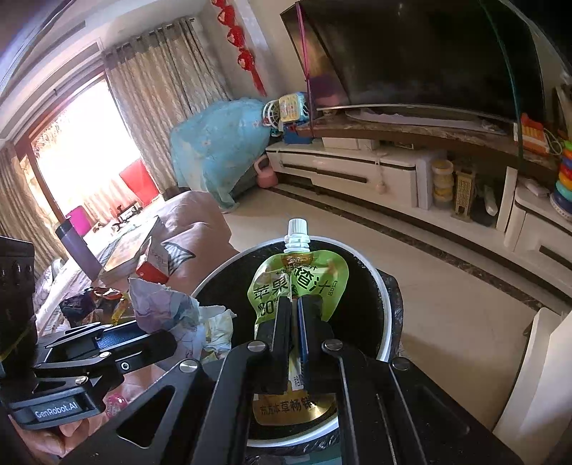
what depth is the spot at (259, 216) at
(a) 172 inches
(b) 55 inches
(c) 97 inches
b

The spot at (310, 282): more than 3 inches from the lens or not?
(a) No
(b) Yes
b

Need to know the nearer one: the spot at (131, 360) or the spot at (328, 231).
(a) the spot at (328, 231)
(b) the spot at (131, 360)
b

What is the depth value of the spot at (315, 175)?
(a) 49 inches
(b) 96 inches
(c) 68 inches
a

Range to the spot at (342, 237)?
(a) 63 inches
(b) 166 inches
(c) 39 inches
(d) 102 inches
c

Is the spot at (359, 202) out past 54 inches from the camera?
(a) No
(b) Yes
a

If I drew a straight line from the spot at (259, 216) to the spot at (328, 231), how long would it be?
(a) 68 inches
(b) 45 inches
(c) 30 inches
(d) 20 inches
d

